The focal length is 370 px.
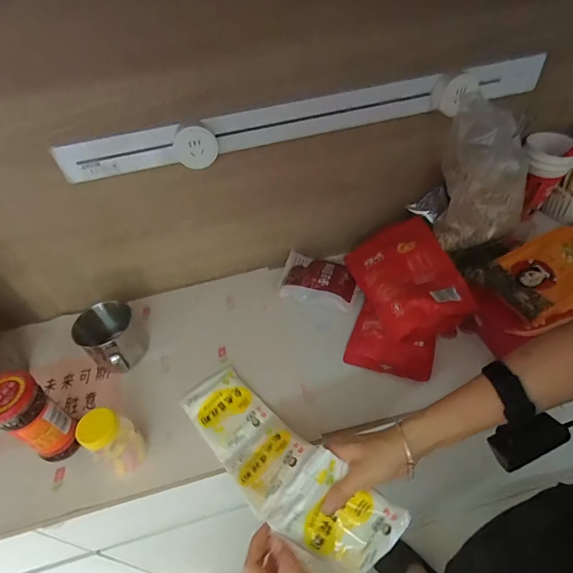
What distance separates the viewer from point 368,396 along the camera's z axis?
0.549 meters

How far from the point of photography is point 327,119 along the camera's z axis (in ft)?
1.789

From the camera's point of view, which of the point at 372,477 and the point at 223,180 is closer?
the point at 372,477

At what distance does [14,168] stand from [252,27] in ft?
1.263

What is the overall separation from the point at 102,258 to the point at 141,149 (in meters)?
0.233

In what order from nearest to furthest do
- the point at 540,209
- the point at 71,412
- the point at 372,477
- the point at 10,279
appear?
1. the point at 372,477
2. the point at 71,412
3. the point at 10,279
4. the point at 540,209

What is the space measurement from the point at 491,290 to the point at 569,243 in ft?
0.534

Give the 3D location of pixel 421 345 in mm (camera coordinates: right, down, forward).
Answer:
(210, 92, 576)

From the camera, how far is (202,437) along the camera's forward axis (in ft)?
1.678

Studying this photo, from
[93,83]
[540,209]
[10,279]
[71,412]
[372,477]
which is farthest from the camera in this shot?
[540,209]

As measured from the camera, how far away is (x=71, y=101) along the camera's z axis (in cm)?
49.1

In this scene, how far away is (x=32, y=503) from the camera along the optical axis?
480mm

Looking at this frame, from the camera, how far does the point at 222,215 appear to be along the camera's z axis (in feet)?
2.128

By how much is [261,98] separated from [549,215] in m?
0.619

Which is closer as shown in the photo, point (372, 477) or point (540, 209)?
point (372, 477)

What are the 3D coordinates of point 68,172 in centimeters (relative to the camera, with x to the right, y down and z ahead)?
(-30.4, -15.9, 51.6)

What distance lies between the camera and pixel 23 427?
443mm

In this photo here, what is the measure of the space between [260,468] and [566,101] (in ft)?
3.052

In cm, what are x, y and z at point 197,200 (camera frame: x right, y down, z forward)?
(-14.8, -14.2, 61.2)

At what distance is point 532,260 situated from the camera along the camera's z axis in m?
0.576

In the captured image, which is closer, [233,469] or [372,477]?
[372,477]

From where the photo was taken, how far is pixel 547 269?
1.843 feet

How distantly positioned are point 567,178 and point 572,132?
0.110m
